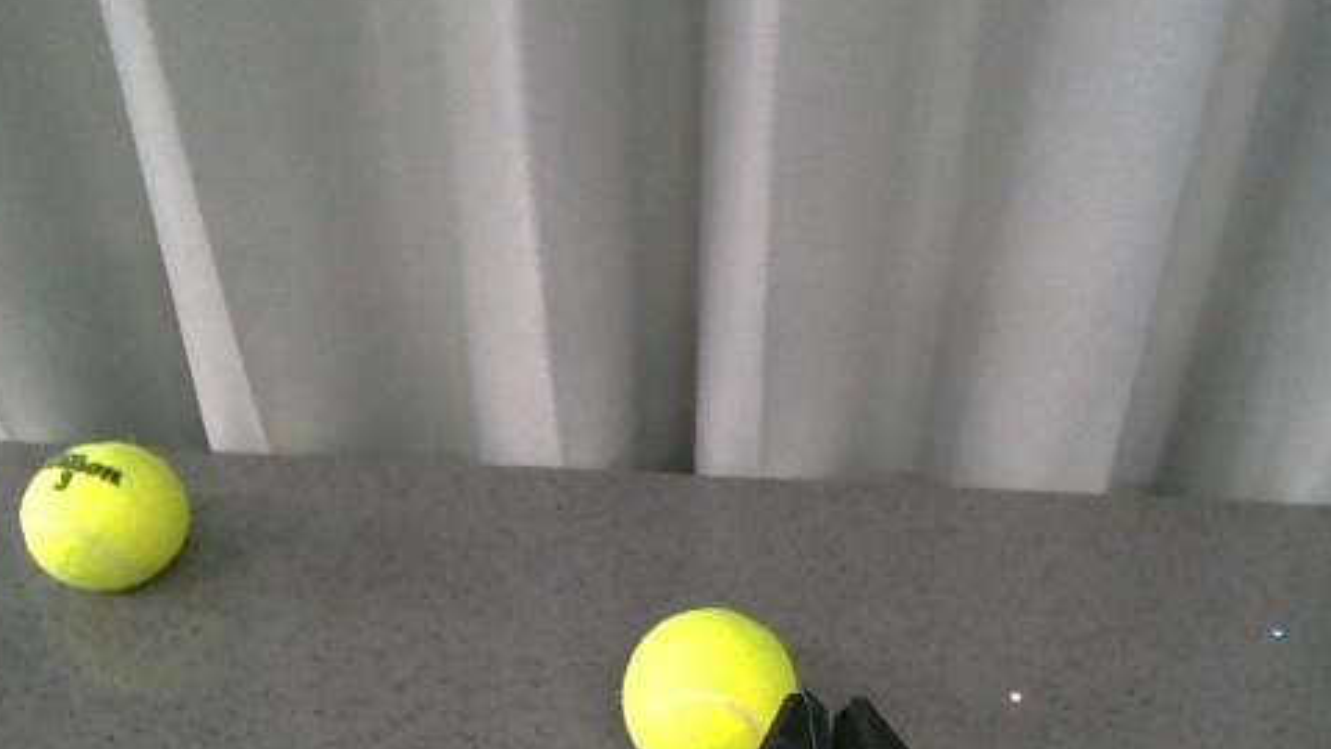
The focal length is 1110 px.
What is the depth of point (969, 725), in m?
0.471
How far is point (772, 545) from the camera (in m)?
0.580
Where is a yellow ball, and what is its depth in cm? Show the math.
Location: (106, 509)
Edge pixels: (103, 445), (103, 589)
Apparent size = 589 - 445 = 144 px
True size ≈ 6.6 cm
Distance from the camera = focal length × true size / apparent size = 1110 × 6.6 / 144 = 50.9 cm
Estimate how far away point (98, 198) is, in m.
0.579
